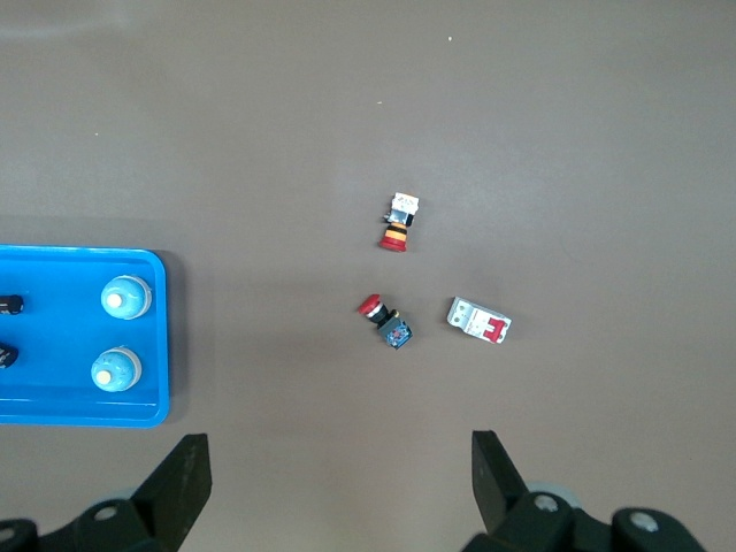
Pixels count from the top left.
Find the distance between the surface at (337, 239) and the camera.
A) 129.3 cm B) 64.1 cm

B

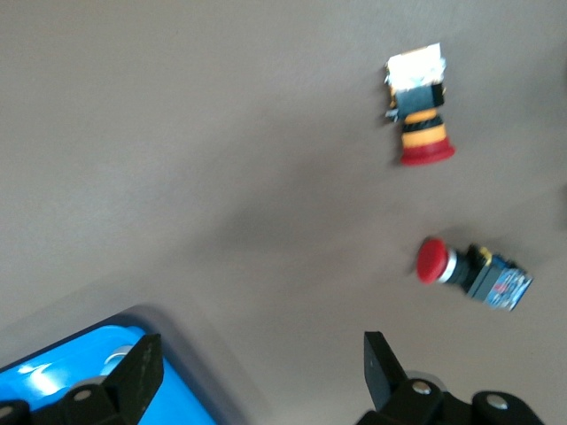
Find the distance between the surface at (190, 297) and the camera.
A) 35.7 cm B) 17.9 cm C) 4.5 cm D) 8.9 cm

A

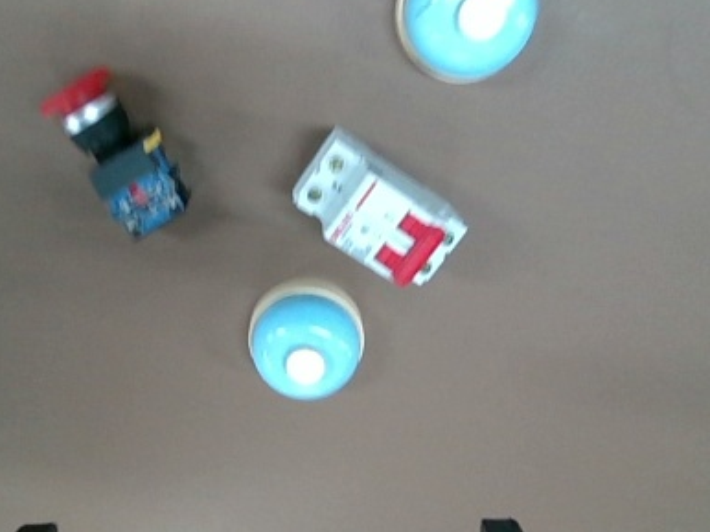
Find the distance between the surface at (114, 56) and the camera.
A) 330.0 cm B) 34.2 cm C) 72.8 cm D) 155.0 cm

B

